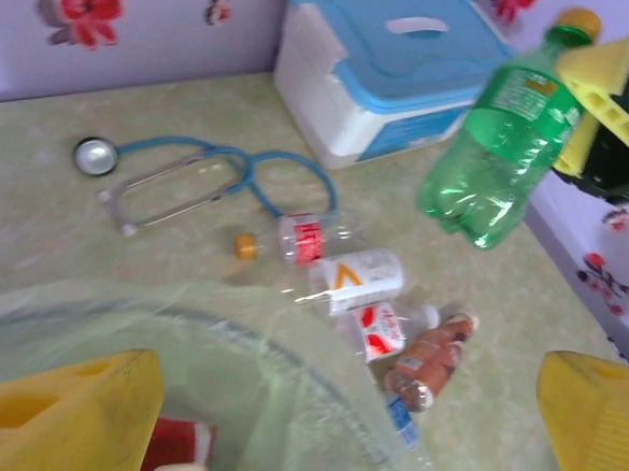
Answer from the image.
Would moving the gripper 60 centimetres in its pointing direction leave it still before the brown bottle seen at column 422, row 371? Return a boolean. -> False
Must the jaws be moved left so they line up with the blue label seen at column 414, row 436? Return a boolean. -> False
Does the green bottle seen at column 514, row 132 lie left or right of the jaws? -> Right.
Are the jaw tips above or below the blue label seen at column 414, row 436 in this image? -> Above.
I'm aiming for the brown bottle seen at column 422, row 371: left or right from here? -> Right.
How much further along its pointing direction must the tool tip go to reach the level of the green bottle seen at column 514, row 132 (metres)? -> 0.162 metres.
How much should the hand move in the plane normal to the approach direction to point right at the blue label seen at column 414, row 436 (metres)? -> Right 0.066 metres; down 0.331 metres.
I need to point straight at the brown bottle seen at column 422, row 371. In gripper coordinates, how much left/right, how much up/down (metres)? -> Right 0.079 metres; down 0.302 metres.
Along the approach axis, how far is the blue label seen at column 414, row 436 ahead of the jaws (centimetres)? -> 19.2 centimetres.
